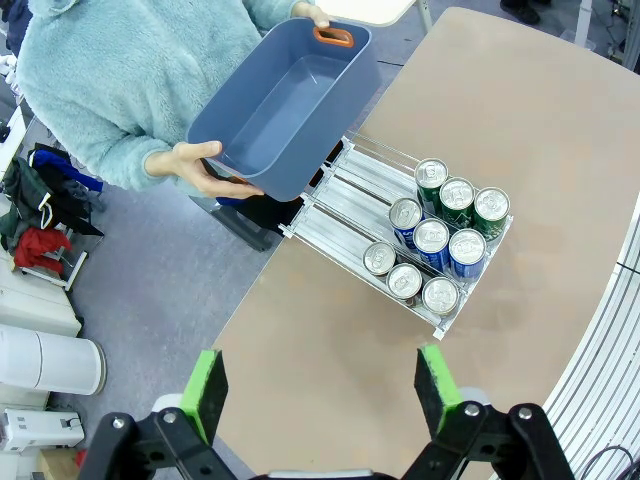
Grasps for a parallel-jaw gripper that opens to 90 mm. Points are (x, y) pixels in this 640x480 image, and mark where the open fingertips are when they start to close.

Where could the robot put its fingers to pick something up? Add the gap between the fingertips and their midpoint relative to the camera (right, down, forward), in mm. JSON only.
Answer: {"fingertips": [[379, 289], [408, 258]], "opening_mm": 64, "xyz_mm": [112, 47, 543]}

